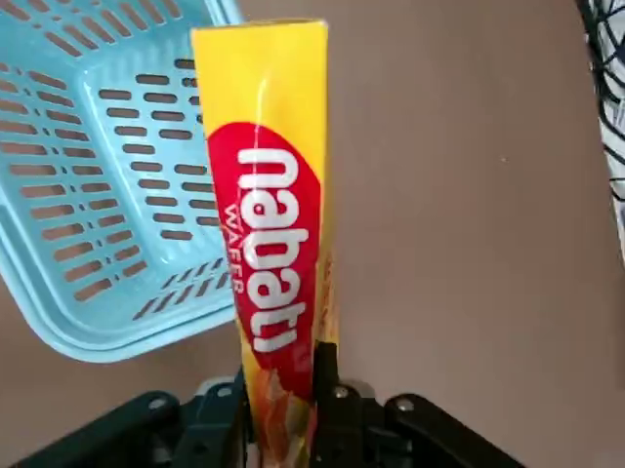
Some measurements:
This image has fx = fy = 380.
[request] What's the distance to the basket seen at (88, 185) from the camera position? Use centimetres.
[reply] 38.7 cm.
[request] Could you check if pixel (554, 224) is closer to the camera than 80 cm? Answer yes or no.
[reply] Yes.
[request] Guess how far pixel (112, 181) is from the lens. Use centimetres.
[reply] 43.2 cm.
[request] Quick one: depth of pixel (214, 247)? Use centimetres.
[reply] 46.1 cm.
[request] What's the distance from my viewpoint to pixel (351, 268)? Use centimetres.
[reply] 47.3 cm.
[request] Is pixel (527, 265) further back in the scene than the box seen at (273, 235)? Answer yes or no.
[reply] Yes.
